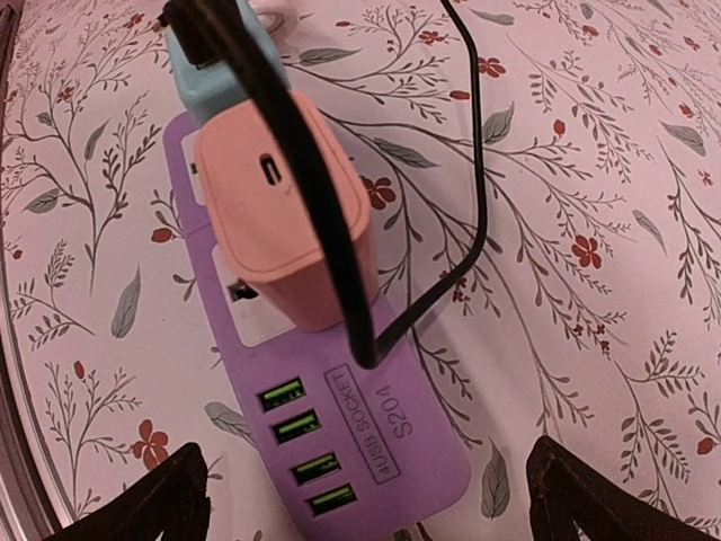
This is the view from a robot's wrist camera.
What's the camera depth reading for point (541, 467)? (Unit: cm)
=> The depth is 8.5 cm.
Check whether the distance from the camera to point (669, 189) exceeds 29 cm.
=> No
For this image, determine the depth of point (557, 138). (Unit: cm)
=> I'd estimate 15.3 cm.
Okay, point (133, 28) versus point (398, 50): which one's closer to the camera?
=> The closer one is point (398, 50).
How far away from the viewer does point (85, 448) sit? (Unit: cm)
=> 11.9 cm, roughly.
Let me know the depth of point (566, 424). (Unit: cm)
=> That's 11.4 cm.
